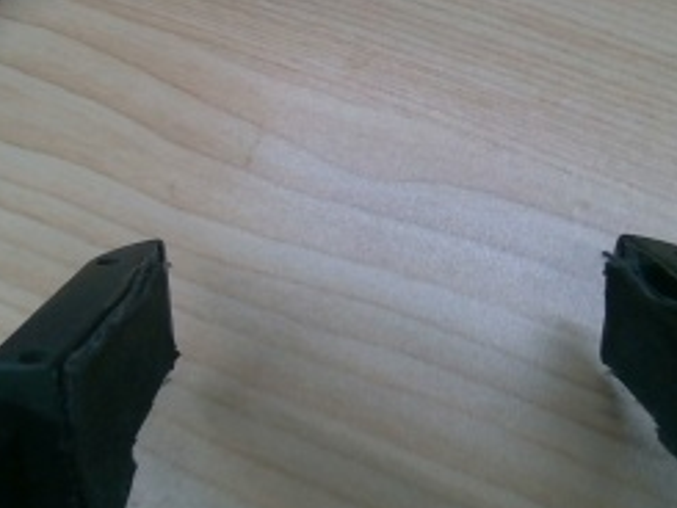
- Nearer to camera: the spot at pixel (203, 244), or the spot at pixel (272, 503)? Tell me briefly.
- It's the spot at pixel (272, 503).
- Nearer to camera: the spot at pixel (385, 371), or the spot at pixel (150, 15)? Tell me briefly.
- It's the spot at pixel (385, 371).
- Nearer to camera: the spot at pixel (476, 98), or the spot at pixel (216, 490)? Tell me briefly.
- It's the spot at pixel (216, 490).
